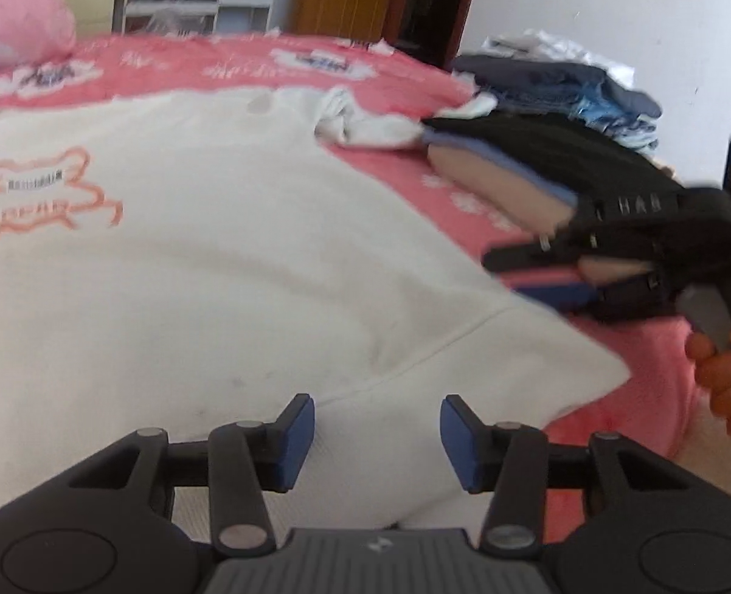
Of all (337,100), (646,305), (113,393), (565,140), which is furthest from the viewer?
(337,100)

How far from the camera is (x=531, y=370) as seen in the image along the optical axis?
206 mm

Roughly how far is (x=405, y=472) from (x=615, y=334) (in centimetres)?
18.3

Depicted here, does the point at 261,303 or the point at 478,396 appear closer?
the point at 478,396

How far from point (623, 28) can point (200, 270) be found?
1729 millimetres

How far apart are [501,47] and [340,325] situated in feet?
1.80

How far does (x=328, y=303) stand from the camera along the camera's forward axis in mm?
236

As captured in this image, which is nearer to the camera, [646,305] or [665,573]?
[665,573]

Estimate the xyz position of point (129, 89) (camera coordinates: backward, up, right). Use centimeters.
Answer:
(-53.9, 29.7, -34.1)

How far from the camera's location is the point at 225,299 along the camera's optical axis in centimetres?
22.4

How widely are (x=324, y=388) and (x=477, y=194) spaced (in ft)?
0.93

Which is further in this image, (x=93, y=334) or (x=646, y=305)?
(x=646, y=305)

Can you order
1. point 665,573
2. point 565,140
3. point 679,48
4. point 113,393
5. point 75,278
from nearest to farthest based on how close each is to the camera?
point 665,573 → point 113,393 → point 75,278 → point 565,140 → point 679,48

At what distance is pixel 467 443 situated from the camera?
0.11 meters

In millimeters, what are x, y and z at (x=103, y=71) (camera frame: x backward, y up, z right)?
(-634, 399, -467)

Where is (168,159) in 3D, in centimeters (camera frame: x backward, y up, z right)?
(-34.5, 11.5, -16.6)

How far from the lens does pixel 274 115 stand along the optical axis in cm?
43.6

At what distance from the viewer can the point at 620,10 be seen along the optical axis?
122.1 cm

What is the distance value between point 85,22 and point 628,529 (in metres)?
2.32

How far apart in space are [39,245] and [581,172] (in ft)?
1.27

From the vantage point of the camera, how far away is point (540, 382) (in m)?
0.20

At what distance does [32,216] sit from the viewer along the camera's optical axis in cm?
24.2

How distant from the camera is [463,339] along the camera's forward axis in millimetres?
213
